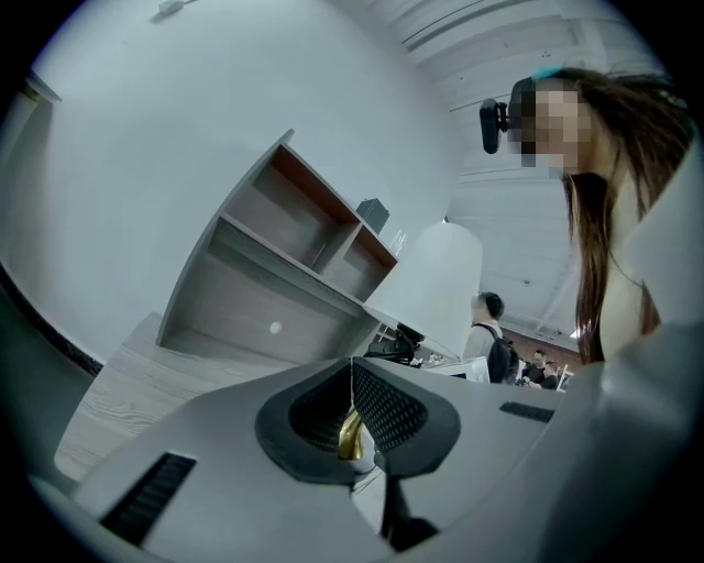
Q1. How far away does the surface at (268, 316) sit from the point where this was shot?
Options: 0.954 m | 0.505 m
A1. 0.505 m

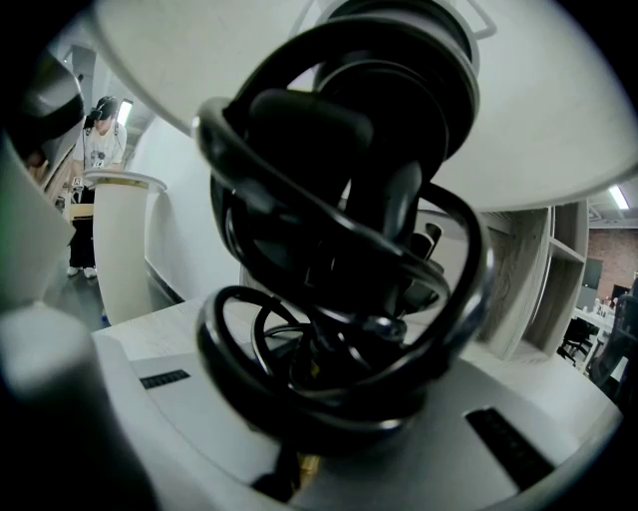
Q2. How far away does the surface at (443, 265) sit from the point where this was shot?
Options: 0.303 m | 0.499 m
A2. 0.303 m

